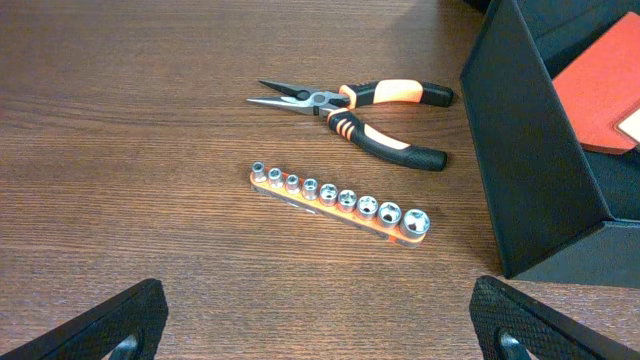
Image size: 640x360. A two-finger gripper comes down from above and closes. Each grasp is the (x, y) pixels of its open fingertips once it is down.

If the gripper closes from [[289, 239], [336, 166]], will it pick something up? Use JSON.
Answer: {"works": true}

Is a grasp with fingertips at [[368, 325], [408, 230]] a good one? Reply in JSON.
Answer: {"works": false, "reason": "finger_hits_object"}

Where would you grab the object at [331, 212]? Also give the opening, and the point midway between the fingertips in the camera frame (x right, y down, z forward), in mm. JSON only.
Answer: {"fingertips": [[322, 229], [342, 185]], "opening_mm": 36, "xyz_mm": [8, 17, 218]}

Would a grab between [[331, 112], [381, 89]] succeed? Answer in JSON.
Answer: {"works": false, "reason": "too_narrow"}

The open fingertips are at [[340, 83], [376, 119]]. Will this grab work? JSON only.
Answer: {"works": true}

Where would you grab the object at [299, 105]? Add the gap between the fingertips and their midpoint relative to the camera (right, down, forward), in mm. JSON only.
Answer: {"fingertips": [[321, 152], [378, 118]], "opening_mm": 57, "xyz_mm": [24, -36, 252]}

